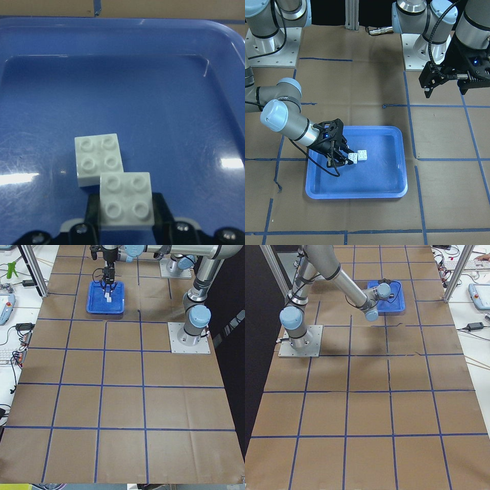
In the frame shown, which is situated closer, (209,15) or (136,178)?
(136,178)

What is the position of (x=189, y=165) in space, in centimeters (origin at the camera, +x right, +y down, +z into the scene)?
(5.3, 3.5, 19.3)

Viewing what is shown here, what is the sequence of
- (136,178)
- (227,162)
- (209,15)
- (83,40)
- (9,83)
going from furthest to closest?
(209,15), (83,40), (9,83), (227,162), (136,178)

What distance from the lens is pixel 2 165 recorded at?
6.89 inches

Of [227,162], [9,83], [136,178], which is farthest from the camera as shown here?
[9,83]

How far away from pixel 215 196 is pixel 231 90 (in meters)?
0.11

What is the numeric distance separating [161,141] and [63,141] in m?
0.08

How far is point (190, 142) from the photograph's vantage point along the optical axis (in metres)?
0.20

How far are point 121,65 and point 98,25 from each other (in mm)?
45

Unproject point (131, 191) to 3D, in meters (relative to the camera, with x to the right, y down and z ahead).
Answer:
(0.005, 0.042, 0.145)

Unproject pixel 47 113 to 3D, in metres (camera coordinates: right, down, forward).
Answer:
(-0.066, -0.008, 0.205)

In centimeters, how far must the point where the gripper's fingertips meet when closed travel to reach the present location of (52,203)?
5.2

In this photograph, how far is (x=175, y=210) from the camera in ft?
0.56

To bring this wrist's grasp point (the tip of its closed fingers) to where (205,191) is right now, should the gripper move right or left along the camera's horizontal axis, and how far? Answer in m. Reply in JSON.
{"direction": "right", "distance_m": 0.061}

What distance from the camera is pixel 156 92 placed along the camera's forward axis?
0.23 meters

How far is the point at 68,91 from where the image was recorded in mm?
221

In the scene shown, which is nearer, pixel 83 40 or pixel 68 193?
pixel 68 193

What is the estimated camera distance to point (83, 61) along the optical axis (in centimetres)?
24.7

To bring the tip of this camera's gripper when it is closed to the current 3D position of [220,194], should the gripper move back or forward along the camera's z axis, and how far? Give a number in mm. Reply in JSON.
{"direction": "forward", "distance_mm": 22}

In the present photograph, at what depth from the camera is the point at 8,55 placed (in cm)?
23.4

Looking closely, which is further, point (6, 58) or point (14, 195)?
point (6, 58)

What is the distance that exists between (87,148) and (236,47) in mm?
181

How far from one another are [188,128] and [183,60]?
0.09m

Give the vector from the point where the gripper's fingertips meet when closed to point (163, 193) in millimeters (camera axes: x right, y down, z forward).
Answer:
(28, -6, 17)

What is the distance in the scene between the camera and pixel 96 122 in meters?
0.21

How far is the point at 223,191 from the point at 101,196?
3.89 inches

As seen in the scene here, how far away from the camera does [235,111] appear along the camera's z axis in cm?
22.8
